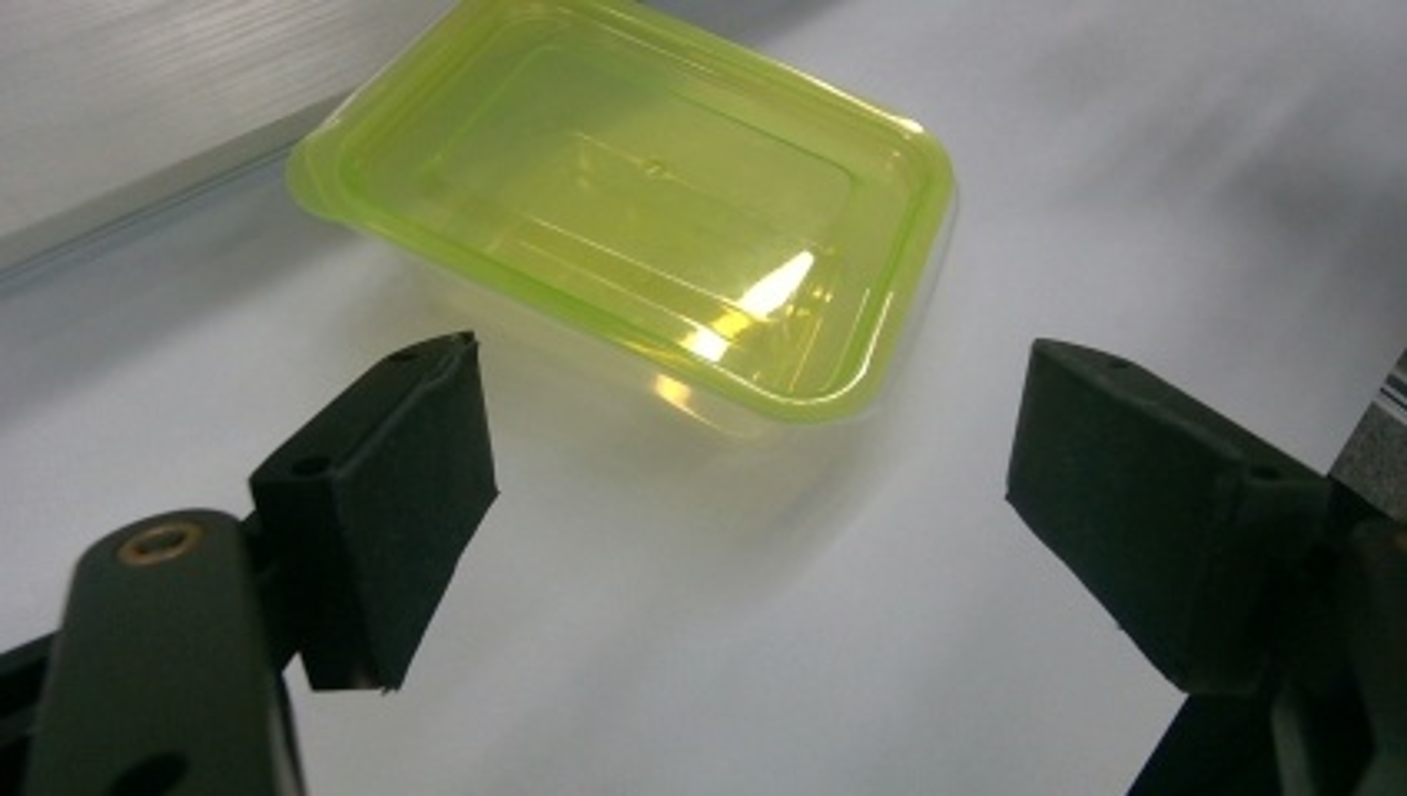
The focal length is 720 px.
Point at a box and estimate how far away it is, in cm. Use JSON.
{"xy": [642, 200], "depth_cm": 18.9}
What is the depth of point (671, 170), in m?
0.20
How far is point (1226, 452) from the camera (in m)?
0.07
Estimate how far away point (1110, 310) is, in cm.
25.5
